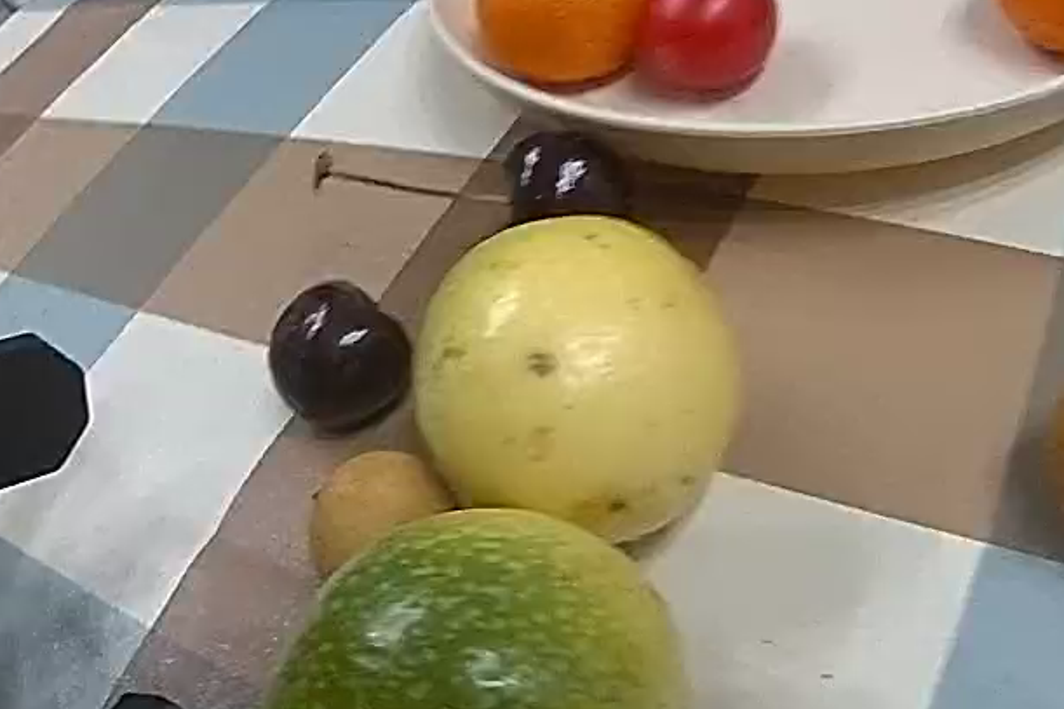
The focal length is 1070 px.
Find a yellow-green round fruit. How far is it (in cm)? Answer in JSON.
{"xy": [579, 354], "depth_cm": 16.4}
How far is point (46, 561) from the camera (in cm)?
23.3
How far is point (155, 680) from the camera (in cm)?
20.6
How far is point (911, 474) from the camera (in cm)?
19.7
